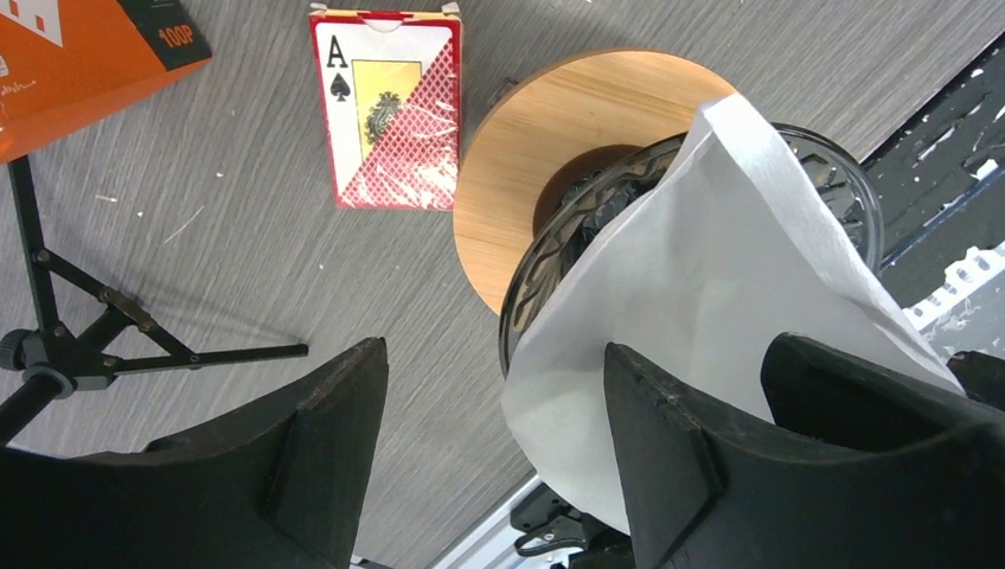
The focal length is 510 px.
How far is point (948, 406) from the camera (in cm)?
7.9
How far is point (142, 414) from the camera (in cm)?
37.3
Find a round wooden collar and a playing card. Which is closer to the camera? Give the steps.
Round wooden collar: pixel (608, 101), depth ≈ 16.8 cm
Playing card: pixel (389, 53), depth ≈ 22.7 cm
Comparison: 16.8 < 22.7
Closer to the camera: round wooden collar
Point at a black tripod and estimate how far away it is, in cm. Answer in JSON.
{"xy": [61, 358], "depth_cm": 25.8}
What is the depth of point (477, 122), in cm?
26.4
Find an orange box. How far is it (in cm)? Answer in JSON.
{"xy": [93, 52], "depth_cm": 17.3}
